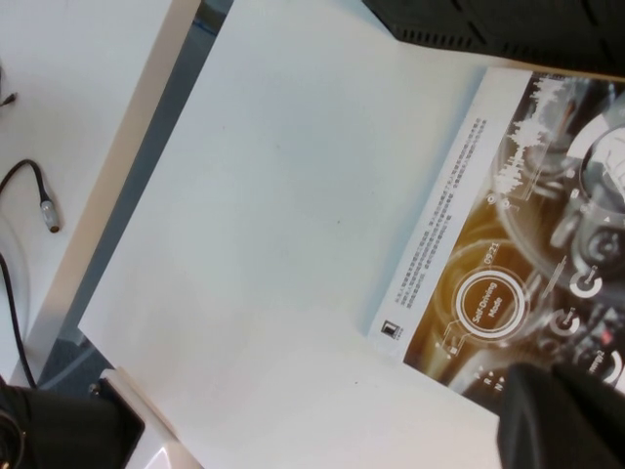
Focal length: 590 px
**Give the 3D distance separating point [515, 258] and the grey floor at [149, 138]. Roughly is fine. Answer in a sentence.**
The real-world distance between point [515, 258] and the grey floor at [149, 138] is approximately 48 cm.

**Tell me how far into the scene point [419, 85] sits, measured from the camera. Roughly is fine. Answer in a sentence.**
Point [419, 85] appears at a camera distance of 41 cm.

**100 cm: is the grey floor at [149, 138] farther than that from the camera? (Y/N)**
N.

